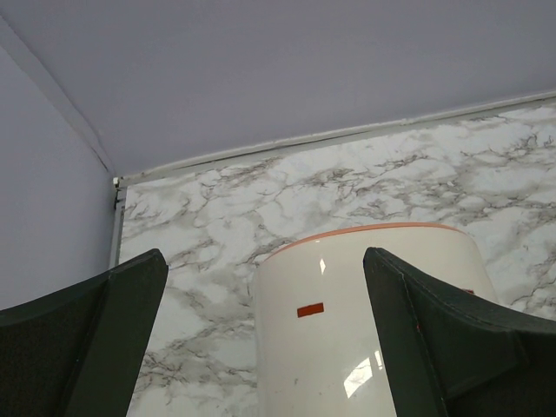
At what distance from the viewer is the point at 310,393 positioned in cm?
23.0

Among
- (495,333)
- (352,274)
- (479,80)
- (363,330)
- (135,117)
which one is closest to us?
(495,333)

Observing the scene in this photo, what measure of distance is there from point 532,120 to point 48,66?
0.856 meters

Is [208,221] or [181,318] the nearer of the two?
[181,318]

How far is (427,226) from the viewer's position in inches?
10.89

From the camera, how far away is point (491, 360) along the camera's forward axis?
2.42 inches

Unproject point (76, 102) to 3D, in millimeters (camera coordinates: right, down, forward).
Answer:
(-342, -183, 562)

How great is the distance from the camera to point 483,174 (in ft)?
1.965

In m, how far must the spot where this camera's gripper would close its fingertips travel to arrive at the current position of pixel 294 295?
0.128

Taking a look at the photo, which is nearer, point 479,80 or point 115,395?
point 115,395

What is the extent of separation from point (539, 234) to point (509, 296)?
0.127 metres

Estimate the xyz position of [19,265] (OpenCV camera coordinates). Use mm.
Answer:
(-316, 63, 406)

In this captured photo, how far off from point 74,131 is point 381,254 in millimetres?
626

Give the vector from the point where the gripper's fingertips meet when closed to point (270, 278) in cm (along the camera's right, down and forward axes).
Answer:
(-0.2, 3.7, 14.3)

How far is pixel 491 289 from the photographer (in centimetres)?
27.9

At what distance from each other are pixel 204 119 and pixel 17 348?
0.604 meters

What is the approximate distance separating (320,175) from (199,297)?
0.302m

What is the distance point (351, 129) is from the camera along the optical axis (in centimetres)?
68.9

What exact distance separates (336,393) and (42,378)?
19.2 centimetres

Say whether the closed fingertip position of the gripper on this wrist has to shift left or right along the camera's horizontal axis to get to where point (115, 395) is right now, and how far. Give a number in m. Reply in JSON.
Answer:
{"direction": "left", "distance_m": 0.044}

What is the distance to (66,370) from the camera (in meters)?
0.080

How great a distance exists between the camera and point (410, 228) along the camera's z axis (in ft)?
0.896

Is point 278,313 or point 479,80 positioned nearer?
point 278,313

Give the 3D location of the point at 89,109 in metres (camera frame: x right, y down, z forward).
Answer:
(-0.327, -0.177, 0.574)

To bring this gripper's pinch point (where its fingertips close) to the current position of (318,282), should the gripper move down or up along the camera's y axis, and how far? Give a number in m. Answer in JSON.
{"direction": "down", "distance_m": 0.035}

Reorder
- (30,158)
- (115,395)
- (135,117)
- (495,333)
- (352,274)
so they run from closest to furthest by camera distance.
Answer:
(495,333) → (115,395) → (352,274) → (30,158) → (135,117)

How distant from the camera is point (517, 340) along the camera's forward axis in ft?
0.180
